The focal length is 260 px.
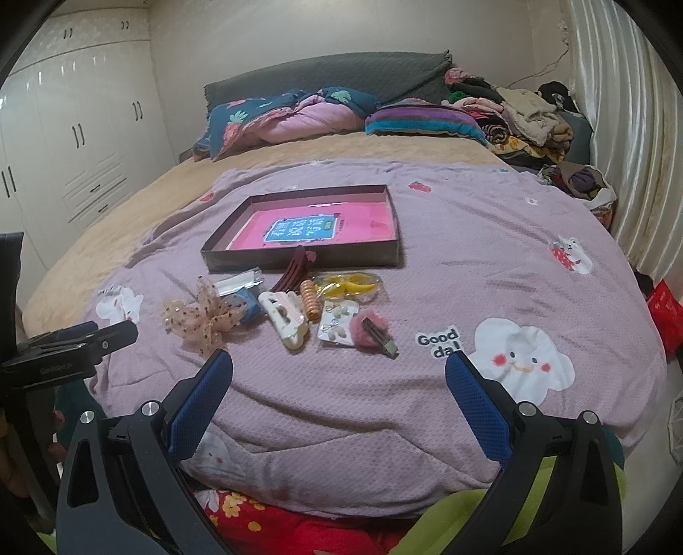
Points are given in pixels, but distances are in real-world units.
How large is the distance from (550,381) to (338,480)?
0.24m

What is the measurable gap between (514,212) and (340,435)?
1.638ft

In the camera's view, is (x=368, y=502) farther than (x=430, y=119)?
No

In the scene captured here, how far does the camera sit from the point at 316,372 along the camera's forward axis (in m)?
0.25

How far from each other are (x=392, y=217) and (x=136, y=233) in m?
0.75

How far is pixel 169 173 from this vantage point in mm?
1332

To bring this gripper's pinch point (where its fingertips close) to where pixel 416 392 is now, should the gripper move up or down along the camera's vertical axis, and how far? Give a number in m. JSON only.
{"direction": "down", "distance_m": 0.066}

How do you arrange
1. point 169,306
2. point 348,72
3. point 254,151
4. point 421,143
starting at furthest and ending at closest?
point 348,72 > point 254,151 > point 421,143 > point 169,306

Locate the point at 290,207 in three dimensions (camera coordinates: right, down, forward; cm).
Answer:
(-10.5, -15.8, 55.0)

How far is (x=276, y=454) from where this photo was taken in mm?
209

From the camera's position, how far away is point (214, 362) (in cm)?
9.8

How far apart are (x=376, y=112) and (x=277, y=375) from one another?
138.9 centimetres

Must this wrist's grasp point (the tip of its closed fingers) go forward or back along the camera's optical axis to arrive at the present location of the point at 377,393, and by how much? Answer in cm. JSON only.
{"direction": "forward", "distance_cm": 9.2}

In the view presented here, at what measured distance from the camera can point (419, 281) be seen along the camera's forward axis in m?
0.33

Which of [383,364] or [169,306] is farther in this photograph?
[169,306]

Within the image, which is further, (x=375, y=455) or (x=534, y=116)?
(x=534, y=116)

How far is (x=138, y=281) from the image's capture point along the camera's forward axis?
40.5 centimetres

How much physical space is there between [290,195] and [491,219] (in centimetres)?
41.5

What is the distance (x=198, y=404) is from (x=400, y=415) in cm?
17.9

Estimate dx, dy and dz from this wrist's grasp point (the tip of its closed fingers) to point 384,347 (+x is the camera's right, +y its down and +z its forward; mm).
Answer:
(43, 29, 119)

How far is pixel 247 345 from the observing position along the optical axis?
0.912ft

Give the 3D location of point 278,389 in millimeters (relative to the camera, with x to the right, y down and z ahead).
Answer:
(-58, 105, 234)

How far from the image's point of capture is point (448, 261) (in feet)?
1.14

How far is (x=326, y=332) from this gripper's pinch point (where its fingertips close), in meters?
0.15

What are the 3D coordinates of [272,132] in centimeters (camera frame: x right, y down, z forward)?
(-37.1, -81.3, 125.1)

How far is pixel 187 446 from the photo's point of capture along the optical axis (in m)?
0.06

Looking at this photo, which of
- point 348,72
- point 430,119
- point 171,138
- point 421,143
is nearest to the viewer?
point 421,143
